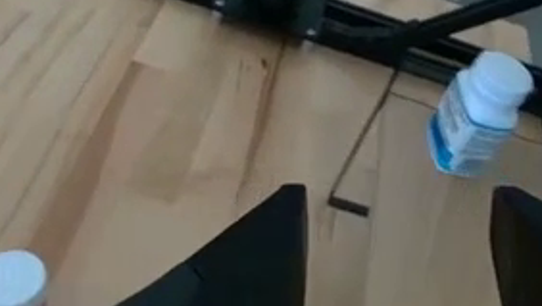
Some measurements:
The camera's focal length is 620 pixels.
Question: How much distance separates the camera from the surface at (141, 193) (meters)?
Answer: ~0.556 m

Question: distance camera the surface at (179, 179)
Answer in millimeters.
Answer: ~573 mm

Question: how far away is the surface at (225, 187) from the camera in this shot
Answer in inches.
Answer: ~22.8 in

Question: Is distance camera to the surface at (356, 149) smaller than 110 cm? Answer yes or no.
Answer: yes

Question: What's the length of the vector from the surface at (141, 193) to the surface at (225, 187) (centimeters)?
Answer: ~7.4 cm

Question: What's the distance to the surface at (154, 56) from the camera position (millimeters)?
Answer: ~666 mm

